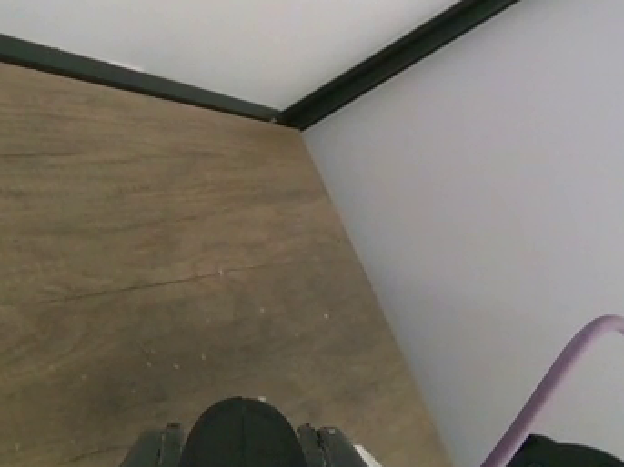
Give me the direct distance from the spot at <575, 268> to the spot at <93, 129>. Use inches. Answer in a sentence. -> As the crow flies, the spot at <575, 268> to the spot at <93, 129> is 21.4 in.
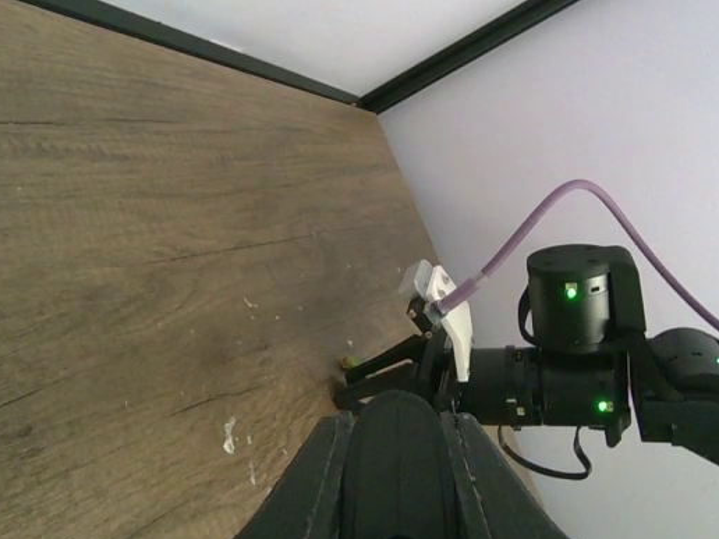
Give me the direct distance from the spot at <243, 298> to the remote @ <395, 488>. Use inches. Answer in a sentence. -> As the crow flies, the spot at <243, 298> to the remote @ <395, 488> is 13.1 in.
